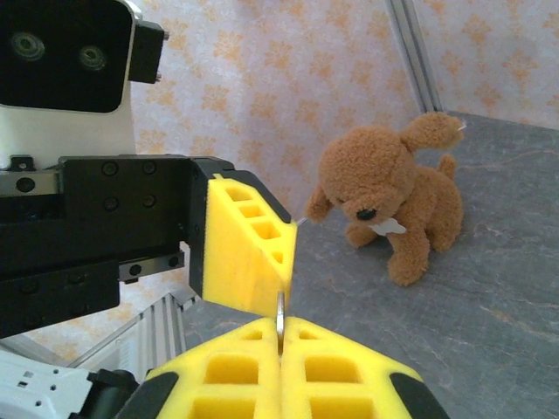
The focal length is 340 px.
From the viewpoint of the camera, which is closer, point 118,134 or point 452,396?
point 118,134

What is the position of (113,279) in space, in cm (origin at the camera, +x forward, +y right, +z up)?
(15.0, -7.5, -3.2)

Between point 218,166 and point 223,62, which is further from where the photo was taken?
point 223,62

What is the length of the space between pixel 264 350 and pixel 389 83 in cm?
77.2

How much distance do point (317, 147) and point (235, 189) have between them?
61.5cm

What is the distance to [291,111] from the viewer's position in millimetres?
691

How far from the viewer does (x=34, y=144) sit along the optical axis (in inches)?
4.99

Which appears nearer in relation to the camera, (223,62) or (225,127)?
(223,62)

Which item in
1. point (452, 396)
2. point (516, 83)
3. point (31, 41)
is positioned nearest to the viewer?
point (31, 41)

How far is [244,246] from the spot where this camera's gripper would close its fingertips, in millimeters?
45

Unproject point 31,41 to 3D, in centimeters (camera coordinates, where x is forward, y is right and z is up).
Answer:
(10.9, -8.1, 5.3)

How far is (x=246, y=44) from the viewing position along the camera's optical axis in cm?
61.3

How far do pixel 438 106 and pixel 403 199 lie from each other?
1.569 feet

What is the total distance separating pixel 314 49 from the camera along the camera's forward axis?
0.66 meters

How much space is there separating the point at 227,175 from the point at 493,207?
0.47m

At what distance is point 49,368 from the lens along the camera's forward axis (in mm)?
395

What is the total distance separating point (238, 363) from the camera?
0.07 m

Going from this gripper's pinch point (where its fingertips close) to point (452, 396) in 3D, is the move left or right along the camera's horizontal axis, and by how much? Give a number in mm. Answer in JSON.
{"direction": "right", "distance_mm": 174}

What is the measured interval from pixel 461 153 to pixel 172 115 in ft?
1.73

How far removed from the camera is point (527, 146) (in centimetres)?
54.6

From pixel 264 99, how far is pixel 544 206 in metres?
0.49

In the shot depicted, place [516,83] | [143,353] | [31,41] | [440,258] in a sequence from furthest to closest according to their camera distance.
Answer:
[143,353]
[516,83]
[440,258]
[31,41]

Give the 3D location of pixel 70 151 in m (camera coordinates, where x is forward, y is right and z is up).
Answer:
(0.136, -0.085, 0.022)

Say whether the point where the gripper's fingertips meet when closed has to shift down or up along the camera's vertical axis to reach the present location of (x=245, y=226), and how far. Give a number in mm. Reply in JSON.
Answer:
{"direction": "up", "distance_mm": 28}

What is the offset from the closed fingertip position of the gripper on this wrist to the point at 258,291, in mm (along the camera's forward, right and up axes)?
(32, -9, 4)

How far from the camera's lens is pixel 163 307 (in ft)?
2.38

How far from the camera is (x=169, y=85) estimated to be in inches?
23.44
